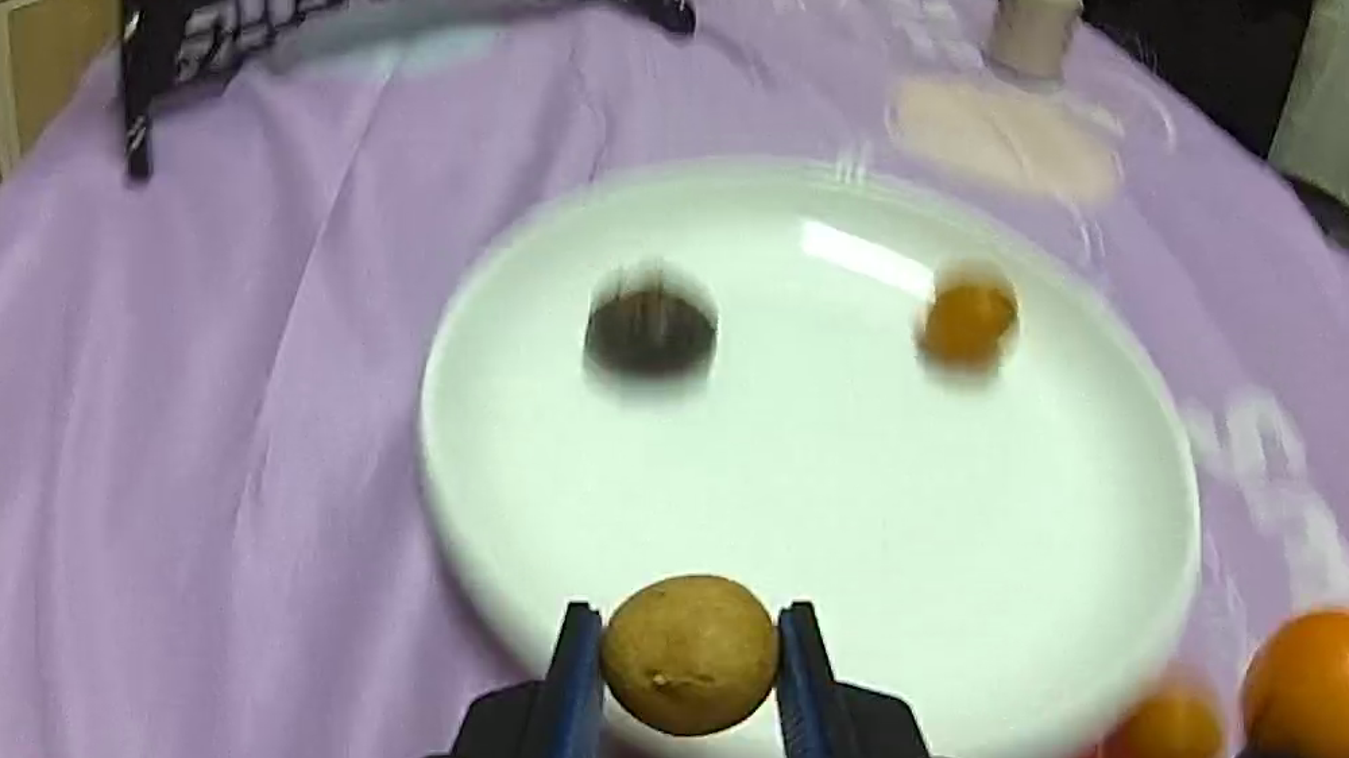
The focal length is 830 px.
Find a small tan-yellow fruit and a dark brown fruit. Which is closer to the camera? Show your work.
Small tan-yellow fruit: at (690, 654), depth ≈ 10.8 cm
Dark brown fruit: at (653, 335), depth ≈ 27.4 cm
Compare the depths: 10.8 < 27.4
Closer: small tan-yellow fruit
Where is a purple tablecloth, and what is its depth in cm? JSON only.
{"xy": [147, 436], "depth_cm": 25.4}
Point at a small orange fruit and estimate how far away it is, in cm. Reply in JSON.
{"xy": [970, 324], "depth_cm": 29.1}
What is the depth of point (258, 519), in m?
0.24
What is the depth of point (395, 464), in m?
0.26
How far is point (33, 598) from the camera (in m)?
0.20
